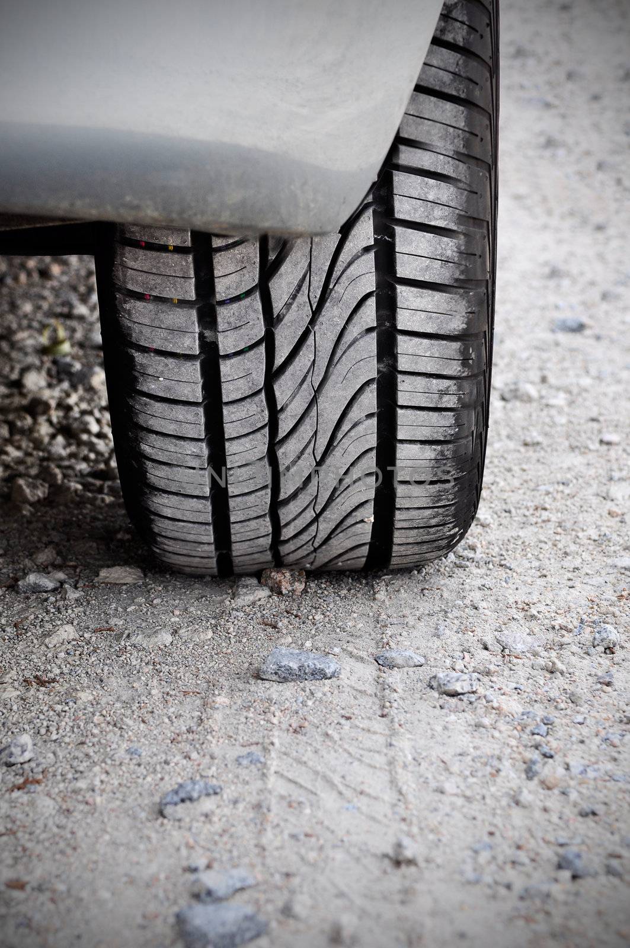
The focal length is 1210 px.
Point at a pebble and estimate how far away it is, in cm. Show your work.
Pixel: (298, 666)
Endpoints: (262, 666), (339, 666)
Apparent size = 339 - 262 = 77 px
Physical size ≈ 4.4 cm
Distance from the camera = focal length · physical size / apparent size = 1210 · 4.4 / 77 = 69.1 cm
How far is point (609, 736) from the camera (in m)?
0.64
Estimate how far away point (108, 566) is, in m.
0.79
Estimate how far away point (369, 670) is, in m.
0.69
